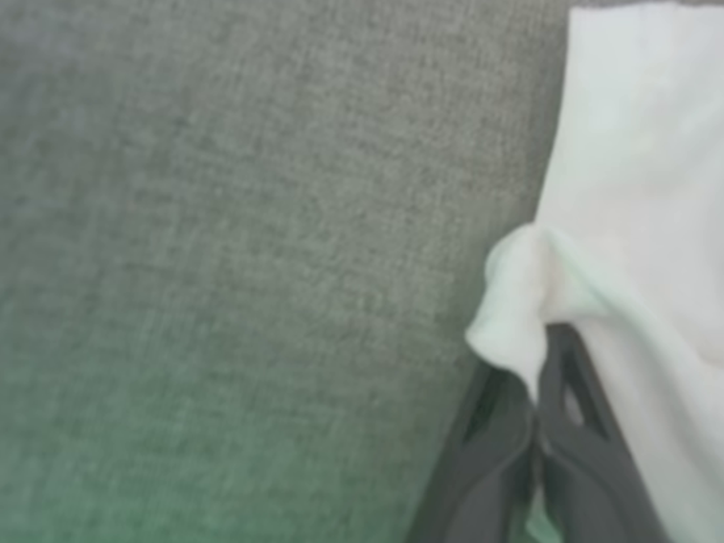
Find the distance between the point at (478, 149) and the camera. Answer in meters.
Answer: about 0.099 metres
Compute the depth of the point at (157, 356) in camera coordinates. Answer in meters.
Answer: about 0.091 metres
Range to the point at (7, 20) in meters?
Answer: about 0.096 metres
depth of the point at (321, 526)
Answer in meters.
Answer: about 0.090 metres
What is the distance between the camera and the point at (703, 417) in meters?
Answer: about 0.085 metres
Give the depth of the point at (497, 183) relative to the camera. Answer in meters.
Answer: about 0.098 metres
Estimate the camera's range to the point at (91, 452). Answer in meters.
Answer: about 0.089 metres
